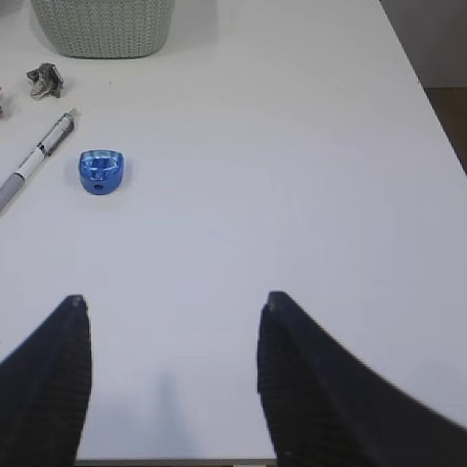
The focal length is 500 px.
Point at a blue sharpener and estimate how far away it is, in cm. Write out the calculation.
Location: (101, 172)
Endpoints: (101, 149), (101, 195)
Size in the image = 195 - 149 = 46 px
True size ≈ 4.1 cm
Distance from the camera = focal length * true size / size in the image = 500 * 4.1 / 46 = 44.6 cm
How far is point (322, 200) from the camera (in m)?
0.422
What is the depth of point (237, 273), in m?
0.379
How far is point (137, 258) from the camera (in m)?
0.386
